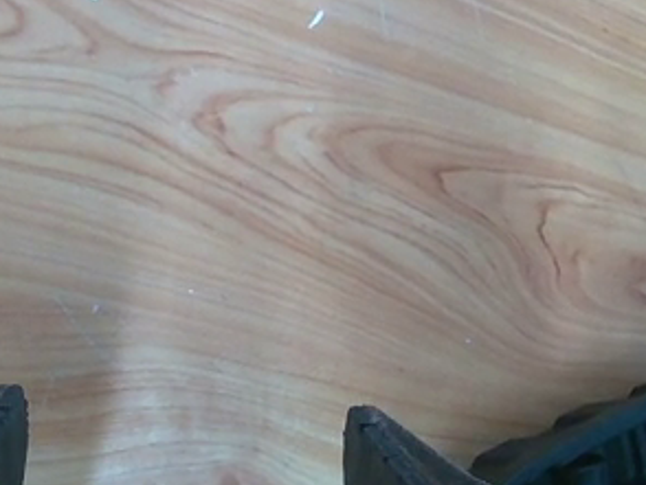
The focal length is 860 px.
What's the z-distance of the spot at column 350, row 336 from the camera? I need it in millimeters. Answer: approx. 237 mm
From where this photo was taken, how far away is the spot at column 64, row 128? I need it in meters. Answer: approx. 0.20 m
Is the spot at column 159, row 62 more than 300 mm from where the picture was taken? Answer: nope
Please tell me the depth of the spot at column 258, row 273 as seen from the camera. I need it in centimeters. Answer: approx. 23 cm
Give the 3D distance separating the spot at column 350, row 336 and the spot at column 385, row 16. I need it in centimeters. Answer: approx. 9 cm
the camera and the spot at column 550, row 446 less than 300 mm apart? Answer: yep
